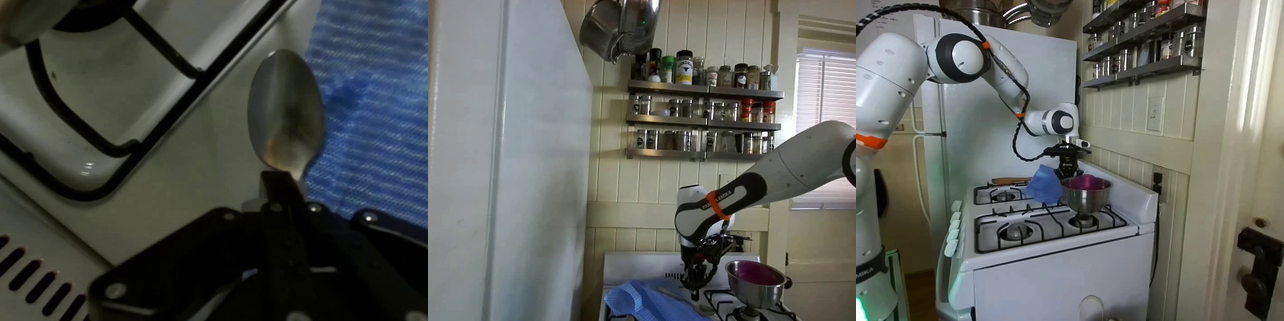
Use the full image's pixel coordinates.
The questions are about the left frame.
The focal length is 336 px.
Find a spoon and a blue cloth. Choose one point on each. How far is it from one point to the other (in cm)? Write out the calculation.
Spoon: at (286, 106), depth ≈ 16.8 cm
Blue cloth: at (412, 138), depth ≈ 16.7 cm
Offset in the image plane ≈ 6.4 cm
Depth offset = 16.8 − 16.7 = 0.1 cm
Total distance = √(offset in the image plane² + depth offset²) = √(6.4² + 0.1²) = 6.4 cm
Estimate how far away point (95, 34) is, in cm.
20.3
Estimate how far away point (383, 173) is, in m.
0.171
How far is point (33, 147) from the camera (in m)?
0.211
